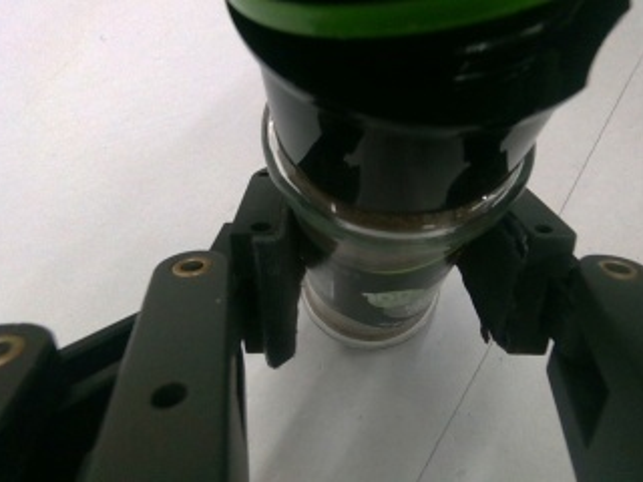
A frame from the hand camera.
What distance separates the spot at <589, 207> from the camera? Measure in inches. 5.7
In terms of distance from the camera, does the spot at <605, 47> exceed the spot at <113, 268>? yes
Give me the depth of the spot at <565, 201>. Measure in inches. 5.8
